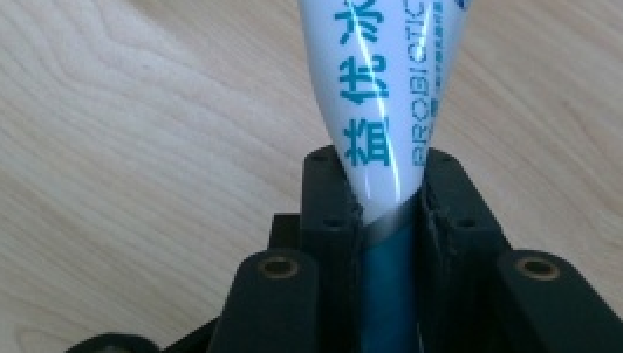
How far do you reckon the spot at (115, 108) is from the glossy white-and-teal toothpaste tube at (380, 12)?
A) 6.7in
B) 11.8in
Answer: A
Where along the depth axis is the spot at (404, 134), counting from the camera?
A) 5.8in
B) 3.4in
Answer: B
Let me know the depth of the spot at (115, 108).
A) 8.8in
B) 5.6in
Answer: A
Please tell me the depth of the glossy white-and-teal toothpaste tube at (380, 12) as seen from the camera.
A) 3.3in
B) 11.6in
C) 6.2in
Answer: A
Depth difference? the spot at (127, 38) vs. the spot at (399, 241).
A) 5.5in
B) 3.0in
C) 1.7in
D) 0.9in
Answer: A
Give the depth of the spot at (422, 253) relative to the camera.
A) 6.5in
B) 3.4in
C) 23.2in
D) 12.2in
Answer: B
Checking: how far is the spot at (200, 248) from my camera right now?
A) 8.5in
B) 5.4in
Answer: A
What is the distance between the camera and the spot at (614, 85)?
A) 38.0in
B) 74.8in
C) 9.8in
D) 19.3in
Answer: C
